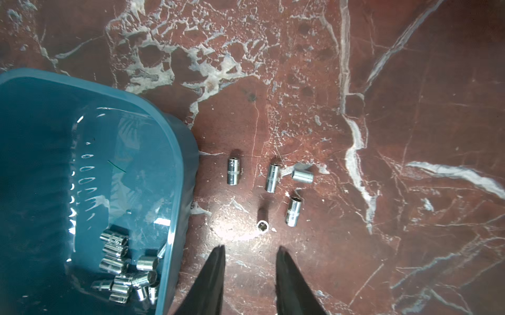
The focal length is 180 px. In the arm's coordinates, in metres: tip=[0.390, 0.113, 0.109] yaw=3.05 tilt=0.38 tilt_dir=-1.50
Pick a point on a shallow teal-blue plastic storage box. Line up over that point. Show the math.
Shallow teal-blue plastic storage box: pixel (99, 159)
Going straight down, the gripper lands at: (255, 197)
Offset right in the image ≈ -0.175 m
Offset up in the image ≈ 0.035 m
Image right, in the arm's axes = (cos(yaw), sin(yaw)) = (cos(3.05), sin(3.05)) = (-0.996, 0.091)
Image up, in the arm's axes = (-sin(yaw), cos(yaw)) = (-0.091, -0.996)
Move = offset right * image right + offset up * image up = -0.175 * (-0.996, 0.091) + 0.035 * (-0.091, -0.996) = (0.171, -0.051) m
New position = tip + move = (0.390, 0.113) + (0.171, -0.051) = (0.561, 0.062) m
Length of the move = sqrt(0.171^2 + (-0.051)^2) = 0.178 m
Lined up before the move (within 0.02 m)? 0.178 >= 0.02, so no
